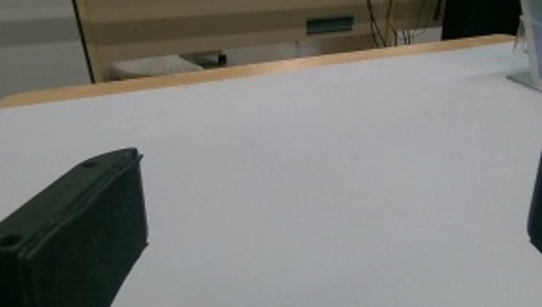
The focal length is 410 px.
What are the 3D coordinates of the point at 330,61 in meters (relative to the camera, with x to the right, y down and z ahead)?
(0.087, -0.135, 0.587)

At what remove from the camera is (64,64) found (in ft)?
4.363

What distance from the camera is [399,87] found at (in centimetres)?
44.7

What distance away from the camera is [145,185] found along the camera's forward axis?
11.68 inches

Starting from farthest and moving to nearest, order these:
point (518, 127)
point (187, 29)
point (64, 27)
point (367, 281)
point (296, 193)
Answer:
point (187, 29) > point (64, 27) > point (518, 127) > point (296, 193) > point (367, 281)

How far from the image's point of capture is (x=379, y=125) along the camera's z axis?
0.371 m

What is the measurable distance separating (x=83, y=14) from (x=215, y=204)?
4.105 ft

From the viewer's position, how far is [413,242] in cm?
24.1

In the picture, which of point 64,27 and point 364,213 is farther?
point 64,27

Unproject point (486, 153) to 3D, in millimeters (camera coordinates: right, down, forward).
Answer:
(177, 0, 325)

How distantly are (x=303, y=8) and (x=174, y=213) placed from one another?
4.622 feet

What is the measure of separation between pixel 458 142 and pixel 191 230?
0.234m

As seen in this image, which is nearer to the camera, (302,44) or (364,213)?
(364,213)

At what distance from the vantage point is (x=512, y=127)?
0.365 meters

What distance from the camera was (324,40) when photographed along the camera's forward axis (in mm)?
1637

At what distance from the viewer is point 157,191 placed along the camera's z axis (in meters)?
0.290

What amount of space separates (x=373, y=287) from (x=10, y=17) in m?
1.363

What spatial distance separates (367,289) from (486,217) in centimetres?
10.4

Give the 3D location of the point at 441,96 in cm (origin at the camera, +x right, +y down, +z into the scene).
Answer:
(18.3, -6.1, 42.6)

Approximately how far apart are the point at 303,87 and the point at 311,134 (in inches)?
4.28

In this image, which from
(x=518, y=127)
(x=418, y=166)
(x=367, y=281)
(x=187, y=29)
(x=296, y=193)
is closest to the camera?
(x=367, y=281)

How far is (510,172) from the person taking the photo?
302mm

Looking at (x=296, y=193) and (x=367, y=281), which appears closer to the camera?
(x=367, y=281)
